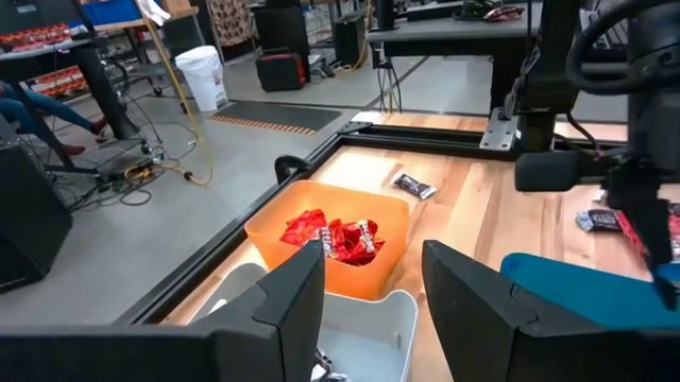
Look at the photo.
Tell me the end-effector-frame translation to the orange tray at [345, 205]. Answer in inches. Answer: Left 0.3 inches, down 4.9 inches and forward 14.0 inches
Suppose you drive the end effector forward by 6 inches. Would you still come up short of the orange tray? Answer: Yes
